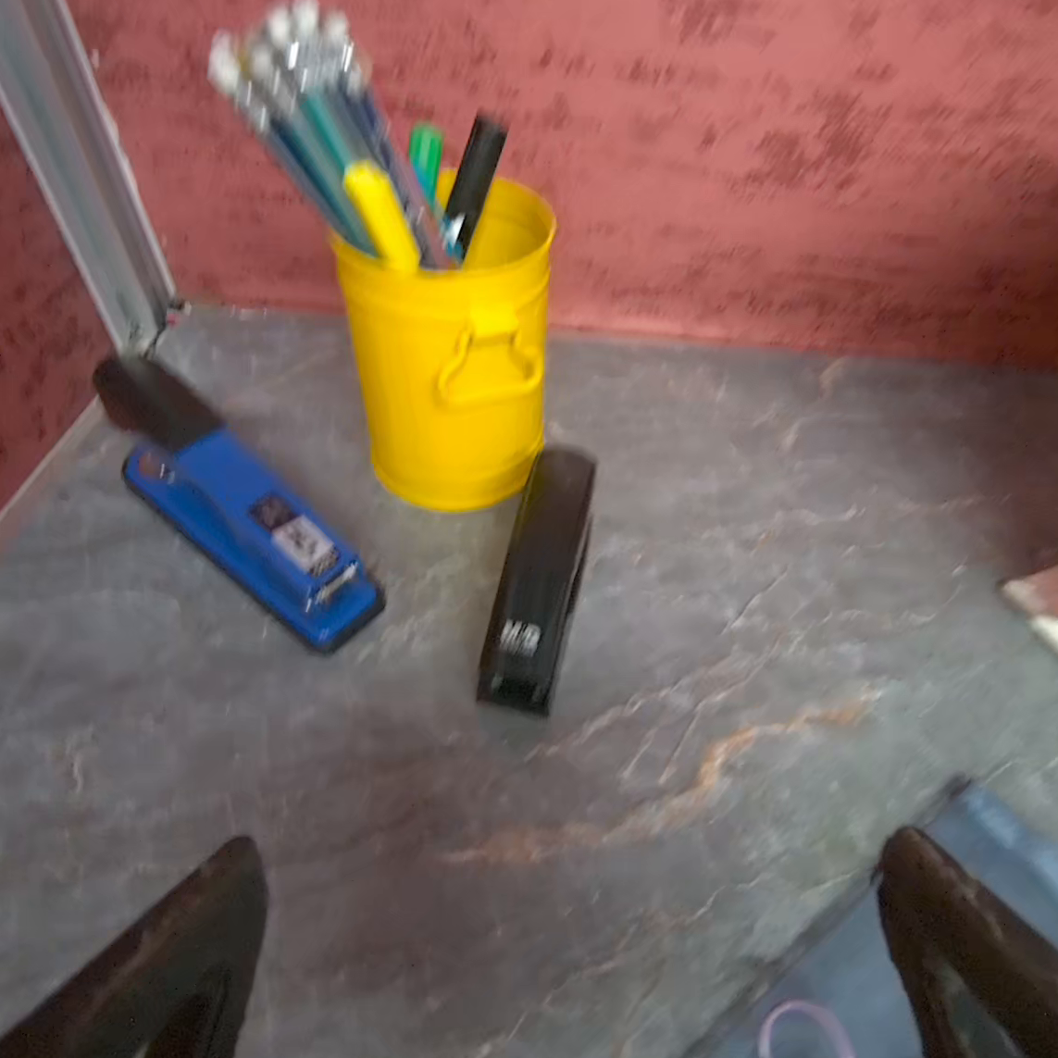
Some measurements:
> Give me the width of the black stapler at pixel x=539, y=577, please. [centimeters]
3.0 centimeters
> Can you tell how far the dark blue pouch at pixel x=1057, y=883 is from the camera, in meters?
0.215 meters
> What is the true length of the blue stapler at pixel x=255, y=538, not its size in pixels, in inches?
6.0 inches
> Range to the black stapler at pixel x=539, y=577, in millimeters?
237 millimeters
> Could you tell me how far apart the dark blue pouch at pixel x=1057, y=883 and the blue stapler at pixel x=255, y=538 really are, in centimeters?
30.9 centimeters
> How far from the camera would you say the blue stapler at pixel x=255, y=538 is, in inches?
9.3 inches
